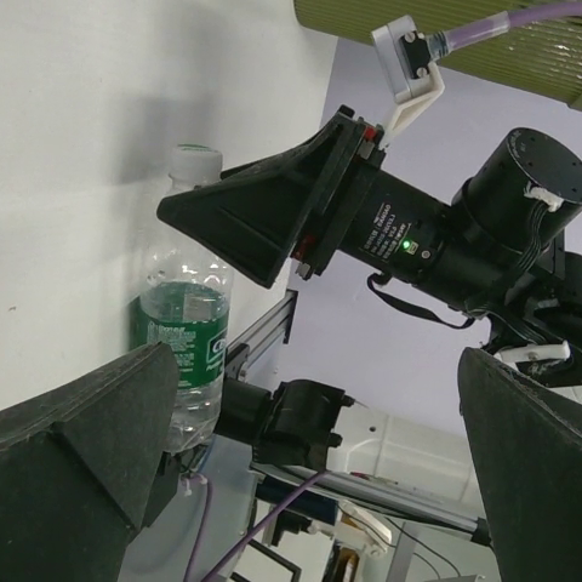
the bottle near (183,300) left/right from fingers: left by 98 millimetres
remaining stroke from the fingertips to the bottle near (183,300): 142 millimetres
